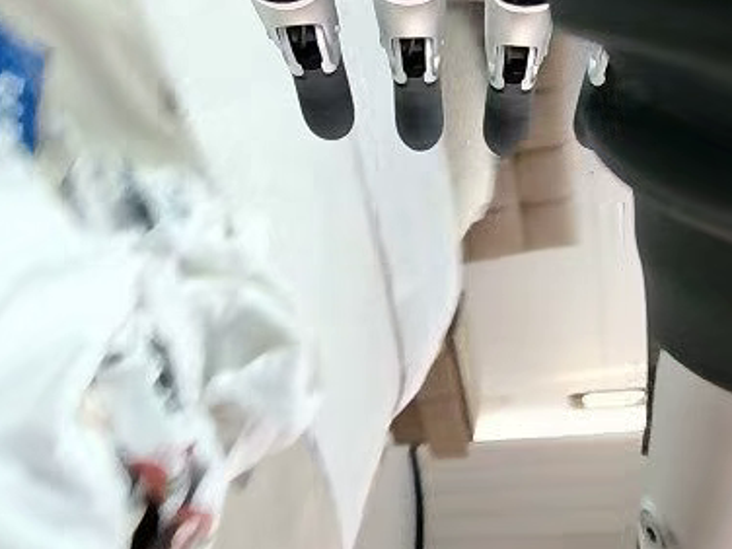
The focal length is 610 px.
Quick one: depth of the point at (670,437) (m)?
It's 0.070 meters away.
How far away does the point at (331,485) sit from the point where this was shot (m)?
It's 0.715 meters away.
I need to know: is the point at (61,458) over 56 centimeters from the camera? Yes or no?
No.
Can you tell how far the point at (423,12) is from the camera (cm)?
It's roughly 14.2 centimeters from the lens.
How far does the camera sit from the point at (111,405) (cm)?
32.8 centimeters from the camera.
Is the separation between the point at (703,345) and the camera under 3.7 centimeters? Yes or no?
No.
